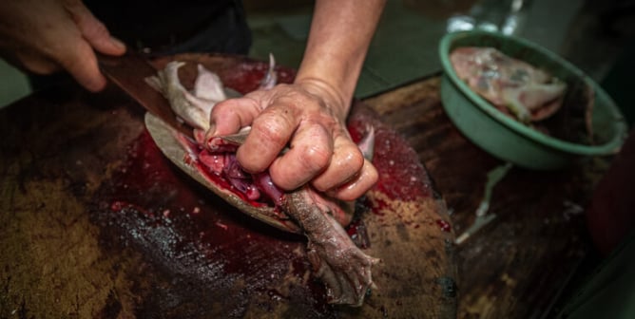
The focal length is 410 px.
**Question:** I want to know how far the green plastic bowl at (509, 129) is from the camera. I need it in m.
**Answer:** 0.459 meters

